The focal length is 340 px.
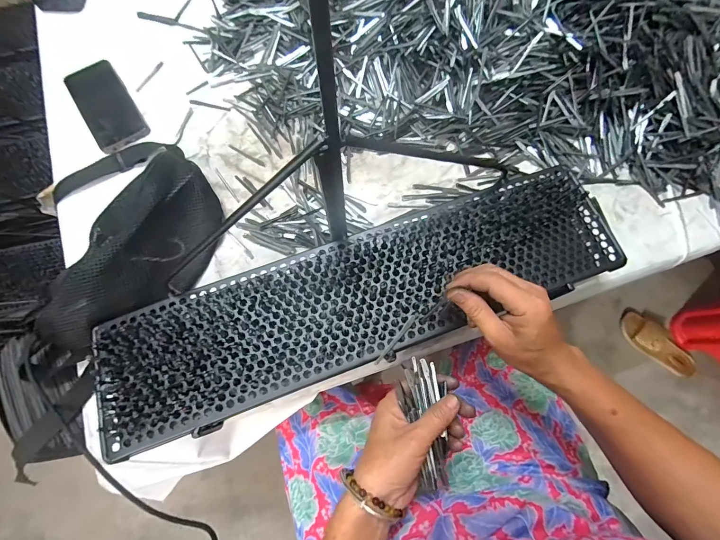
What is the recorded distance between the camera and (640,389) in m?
1.028

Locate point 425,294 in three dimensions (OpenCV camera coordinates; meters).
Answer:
(0.072, 0.027, 0.373)

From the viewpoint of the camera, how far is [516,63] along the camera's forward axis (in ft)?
1.640

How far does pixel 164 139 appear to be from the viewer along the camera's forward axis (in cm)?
50.8

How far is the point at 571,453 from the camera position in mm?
428

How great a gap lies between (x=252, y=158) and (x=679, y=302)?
1.352 meters

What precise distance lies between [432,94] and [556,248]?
302mm

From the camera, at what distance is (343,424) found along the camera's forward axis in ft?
1.505

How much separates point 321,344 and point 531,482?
257mm

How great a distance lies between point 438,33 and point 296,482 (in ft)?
2.170

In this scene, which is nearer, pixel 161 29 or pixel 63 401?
pixel 63 401

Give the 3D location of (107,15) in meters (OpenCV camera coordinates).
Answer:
(-0.447, -0.449, 0.594)

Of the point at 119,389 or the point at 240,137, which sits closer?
the point at 119,389

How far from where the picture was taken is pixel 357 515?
27.4cm

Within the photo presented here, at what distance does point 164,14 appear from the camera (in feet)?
1.942

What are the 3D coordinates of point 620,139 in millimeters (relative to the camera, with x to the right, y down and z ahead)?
(396, -199, 511)

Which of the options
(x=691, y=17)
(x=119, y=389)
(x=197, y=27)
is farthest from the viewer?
(x=197, y=27)

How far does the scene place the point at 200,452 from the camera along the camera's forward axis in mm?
420

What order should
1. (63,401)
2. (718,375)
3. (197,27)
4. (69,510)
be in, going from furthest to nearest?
1. (718,375)
2. (69,510)
3. (197,27)
4. (63,401)

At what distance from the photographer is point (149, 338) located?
358mm

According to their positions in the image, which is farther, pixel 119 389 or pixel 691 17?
pixel 691 17

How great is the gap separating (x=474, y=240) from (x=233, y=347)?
0.961ft
